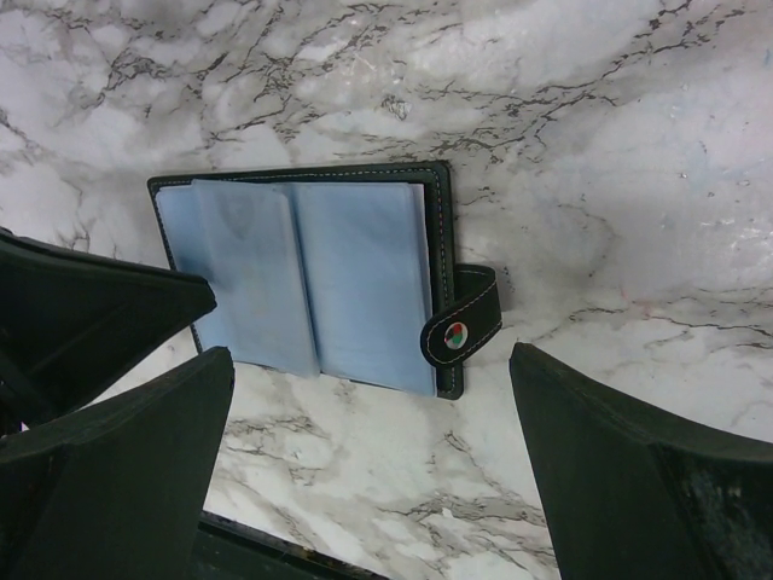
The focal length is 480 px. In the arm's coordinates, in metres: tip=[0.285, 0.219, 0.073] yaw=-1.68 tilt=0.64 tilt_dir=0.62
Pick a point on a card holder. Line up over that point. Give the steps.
Card holder: pixel (465, 317)
Where the gripper would land: (427, 299)
Gap right in the picture ≈ 0.021 m
Gap up in the picture ≈ 0.004 m
Picture right, in the arm's axes = (cos(yaw), sin(yaw)) = (cos(-1.68), sin(-1.68)) = (-0.109, -0.994)
Picture up, in the arm's axes = (-sin(yaw), cos(yaw)) = (0.994, -0.109)
Move = gap right × picture right + gap up × picture up = 0.021 × (-0.109, -0.994) + 0.004 × (0.994, -0.109) = (0.002, -0.021) m
New position = tip + move = (0.285, 0.219) + (0.002, -0.021) = (0.287, 0.198) m
Distance to move = √(0.002² + (-0.021)²) = 0.021 m
Lined up to begin with (within 0.02 m)? 0.021 ≥ 0.02, so no
